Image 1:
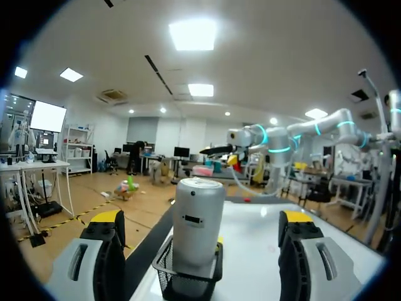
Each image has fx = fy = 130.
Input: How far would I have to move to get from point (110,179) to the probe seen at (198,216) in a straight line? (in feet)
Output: around 14.1 feet
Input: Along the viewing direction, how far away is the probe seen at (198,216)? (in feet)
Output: around 0.4 feet
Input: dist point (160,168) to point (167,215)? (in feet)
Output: around 10.8 feet
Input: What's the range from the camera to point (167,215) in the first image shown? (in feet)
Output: around 1.4 feet
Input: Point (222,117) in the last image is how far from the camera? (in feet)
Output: around 16.5 feet
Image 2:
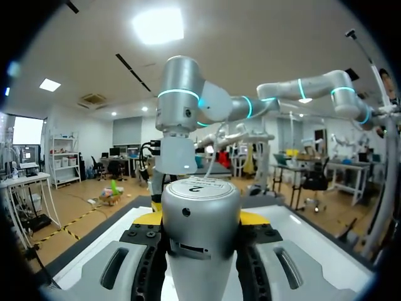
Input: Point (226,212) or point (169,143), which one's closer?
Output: point (226,212)
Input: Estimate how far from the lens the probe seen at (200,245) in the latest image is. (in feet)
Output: around 0.2 feet
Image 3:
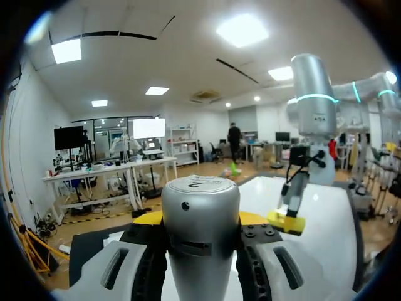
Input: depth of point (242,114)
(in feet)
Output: around 18.8 feet
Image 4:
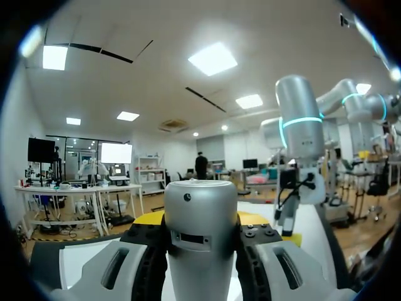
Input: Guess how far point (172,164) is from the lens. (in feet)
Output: around 19.2 feet
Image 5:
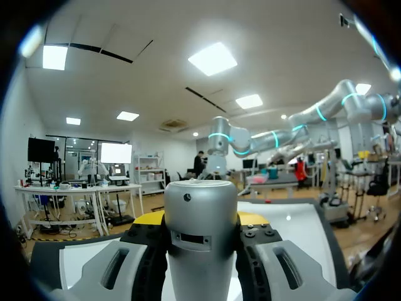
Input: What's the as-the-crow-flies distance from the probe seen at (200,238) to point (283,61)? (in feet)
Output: around 8.7 feet
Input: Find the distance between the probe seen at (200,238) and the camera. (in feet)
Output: around 0.2 feet
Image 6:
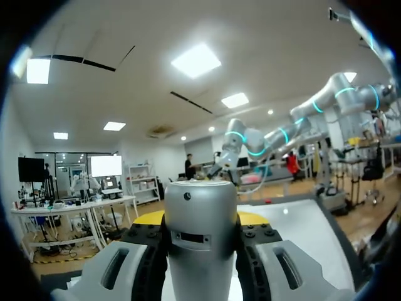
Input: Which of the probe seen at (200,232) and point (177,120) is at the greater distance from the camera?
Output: point (177,120)
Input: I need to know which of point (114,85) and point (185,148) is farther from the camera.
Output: point (185,148)
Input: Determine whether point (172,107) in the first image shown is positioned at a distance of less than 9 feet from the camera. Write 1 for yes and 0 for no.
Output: 0
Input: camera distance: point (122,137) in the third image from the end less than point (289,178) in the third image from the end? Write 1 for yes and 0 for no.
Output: 0
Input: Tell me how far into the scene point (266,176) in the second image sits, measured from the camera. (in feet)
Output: around 6.7 feet
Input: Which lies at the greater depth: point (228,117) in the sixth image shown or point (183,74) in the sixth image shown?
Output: point (228,117) in the sixth image shown
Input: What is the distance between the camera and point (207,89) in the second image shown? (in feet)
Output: around 1.0 feet
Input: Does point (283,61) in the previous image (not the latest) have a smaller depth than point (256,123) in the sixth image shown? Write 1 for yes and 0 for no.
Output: 1
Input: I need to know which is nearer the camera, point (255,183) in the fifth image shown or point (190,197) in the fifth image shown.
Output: point (190,197) in the fifth image shown
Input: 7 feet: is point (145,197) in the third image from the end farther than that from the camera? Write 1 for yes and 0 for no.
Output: 1
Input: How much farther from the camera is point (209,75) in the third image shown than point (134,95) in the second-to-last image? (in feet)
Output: 1.5 feet
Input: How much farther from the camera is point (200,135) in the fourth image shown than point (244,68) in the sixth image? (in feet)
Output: 13.0 feet
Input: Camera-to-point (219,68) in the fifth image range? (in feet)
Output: around 6.2 feet
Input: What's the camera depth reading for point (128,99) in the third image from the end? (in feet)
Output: around 8.5 feet
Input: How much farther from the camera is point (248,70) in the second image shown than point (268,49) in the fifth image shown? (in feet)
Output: 2.8 feet
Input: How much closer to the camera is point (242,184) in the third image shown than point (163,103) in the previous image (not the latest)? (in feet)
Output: 7.8 feet
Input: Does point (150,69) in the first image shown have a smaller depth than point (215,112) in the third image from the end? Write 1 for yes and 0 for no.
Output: 1
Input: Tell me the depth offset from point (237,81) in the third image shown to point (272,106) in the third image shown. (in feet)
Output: around 4.8 feet
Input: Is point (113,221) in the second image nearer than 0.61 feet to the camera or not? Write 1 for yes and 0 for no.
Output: 0
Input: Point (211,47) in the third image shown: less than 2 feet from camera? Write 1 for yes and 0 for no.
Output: 0
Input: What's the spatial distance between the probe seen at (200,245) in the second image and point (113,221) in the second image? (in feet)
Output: around 1.4 feet
